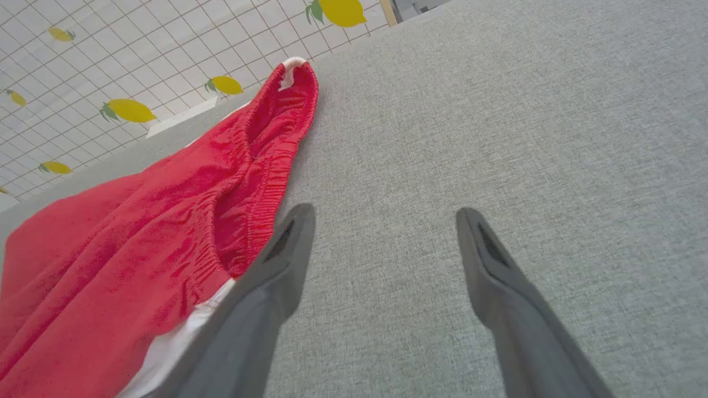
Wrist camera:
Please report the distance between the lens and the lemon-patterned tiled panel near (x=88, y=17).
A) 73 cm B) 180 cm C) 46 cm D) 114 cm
A
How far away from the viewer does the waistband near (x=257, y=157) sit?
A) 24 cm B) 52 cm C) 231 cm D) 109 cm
A
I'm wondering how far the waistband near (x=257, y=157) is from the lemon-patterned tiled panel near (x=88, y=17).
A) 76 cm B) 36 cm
A
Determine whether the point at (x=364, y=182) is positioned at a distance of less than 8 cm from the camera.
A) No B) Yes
A
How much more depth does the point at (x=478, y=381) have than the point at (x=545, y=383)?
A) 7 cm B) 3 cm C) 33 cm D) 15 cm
A
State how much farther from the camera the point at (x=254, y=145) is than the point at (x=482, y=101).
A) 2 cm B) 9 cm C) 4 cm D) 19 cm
C
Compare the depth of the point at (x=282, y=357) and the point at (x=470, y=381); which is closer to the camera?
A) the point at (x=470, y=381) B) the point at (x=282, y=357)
A
